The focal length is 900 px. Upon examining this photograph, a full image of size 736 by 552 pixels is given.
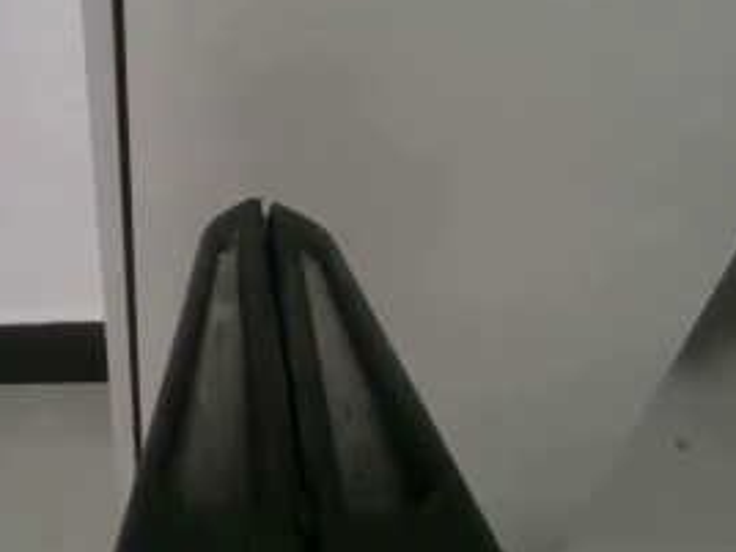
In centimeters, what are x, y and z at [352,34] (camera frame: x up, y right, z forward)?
(6.7, -0.5, 25.4)

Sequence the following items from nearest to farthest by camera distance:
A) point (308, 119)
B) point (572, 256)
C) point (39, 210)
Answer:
point (308, 119) < point (572, 256) < point (39, 210)

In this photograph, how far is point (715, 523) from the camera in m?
0.557

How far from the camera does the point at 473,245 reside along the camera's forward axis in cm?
32.3

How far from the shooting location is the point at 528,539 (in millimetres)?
484

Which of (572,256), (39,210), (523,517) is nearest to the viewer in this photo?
(572,256)

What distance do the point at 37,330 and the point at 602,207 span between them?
0.462 m

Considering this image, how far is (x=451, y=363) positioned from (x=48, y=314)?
391 millimetres

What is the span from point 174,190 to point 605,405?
22.2 cm

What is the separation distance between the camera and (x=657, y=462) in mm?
580

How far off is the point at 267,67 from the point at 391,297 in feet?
0.355

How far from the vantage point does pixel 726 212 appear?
0.340 meters

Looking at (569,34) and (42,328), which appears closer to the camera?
(569,34)

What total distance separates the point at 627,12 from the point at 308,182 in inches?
4.01

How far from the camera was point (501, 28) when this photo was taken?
0.265m

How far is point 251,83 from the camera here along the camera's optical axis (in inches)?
10.09

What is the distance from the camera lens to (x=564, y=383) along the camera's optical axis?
393 mm

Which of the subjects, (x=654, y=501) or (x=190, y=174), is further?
(x=654, y=501)

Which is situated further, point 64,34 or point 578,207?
point 64,34

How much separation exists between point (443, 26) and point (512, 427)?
204mm

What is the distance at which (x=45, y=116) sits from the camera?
0.539 m

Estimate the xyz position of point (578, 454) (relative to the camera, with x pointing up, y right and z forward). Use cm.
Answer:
(-8.1, 9.2, 43.3)

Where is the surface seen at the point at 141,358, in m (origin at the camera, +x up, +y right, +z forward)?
(-0.030, -0.082, 0.321)
